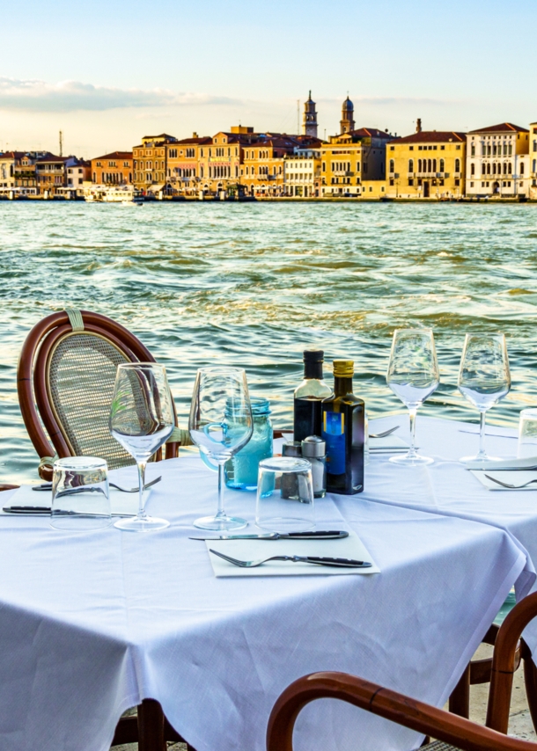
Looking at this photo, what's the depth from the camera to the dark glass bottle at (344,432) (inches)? It's roughly 90.9 inches from the lens.
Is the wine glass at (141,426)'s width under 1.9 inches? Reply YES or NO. NO
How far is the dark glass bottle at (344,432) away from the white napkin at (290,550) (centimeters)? Straight line: 31.6 centimeters.
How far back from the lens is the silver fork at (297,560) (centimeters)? Approximately 199.2 centimeters.
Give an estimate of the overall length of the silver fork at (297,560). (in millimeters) Roughly 201 millimeters at its longest.
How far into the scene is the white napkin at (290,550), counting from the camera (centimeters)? The depth is 203.8 centimeters.
